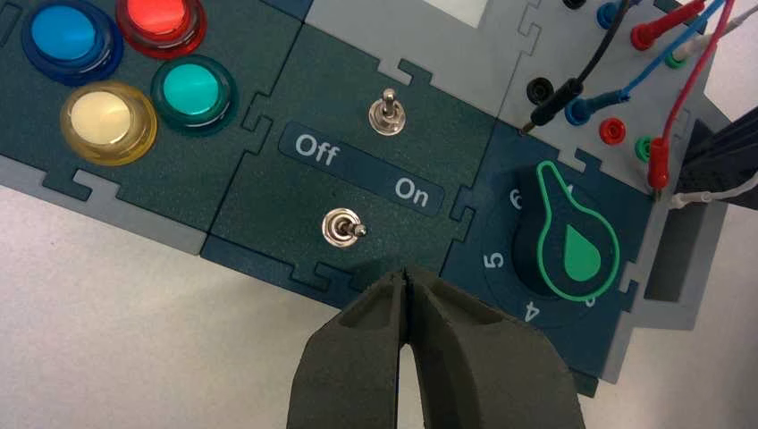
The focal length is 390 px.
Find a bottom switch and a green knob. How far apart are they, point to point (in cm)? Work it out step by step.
Bottom switch: pixel (341, 229), depth: about 16.8 cm
Green knob: pixel (576, 245), depth: about 17.1 cm
Gap across the image: about 10.3 cm
Depth gap = 17.1 - 16.8 = 0.3 cm
Total distance = sqrt(gap across the image^2 + depth gap^2) = sqrt(10.3^2 + 0.3^2) = 10.3 cm
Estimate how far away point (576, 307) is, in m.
0.19
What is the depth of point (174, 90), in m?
0.15
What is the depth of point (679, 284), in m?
0.21
